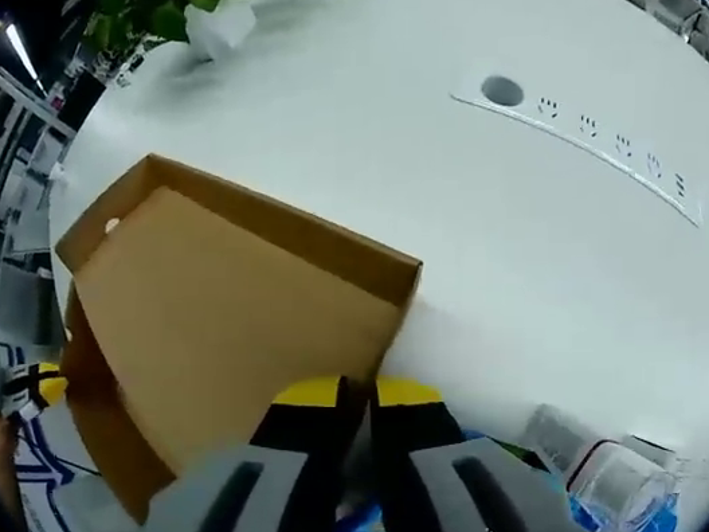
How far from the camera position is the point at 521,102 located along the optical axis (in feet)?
0.611

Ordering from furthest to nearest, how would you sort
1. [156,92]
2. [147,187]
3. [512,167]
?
1. [156,92]
2. [147,187]
3. [512,167]

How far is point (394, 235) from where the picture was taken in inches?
7.65

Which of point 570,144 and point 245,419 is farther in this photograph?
point 570,144

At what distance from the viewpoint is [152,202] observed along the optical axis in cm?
23.6

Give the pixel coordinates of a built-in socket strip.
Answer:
[600,152]

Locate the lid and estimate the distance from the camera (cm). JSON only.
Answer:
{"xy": [222, 312], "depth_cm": 16.5}

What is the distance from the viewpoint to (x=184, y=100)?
0.343m

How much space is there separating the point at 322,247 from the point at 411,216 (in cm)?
7.0

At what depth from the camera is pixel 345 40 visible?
26.4cm

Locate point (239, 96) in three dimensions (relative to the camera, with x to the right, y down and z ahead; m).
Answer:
(-0.147, -0.213, 0.290)

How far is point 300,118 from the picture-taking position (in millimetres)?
247

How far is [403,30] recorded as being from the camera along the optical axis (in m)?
0.244

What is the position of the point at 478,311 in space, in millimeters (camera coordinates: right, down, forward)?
(79, 29, 167)

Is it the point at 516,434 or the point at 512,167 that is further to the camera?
the point at 512,167

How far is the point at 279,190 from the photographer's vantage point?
23.1 cm

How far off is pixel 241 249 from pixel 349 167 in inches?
4.17

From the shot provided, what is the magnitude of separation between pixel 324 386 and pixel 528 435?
14.9 centimetres

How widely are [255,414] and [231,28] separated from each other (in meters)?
0.529
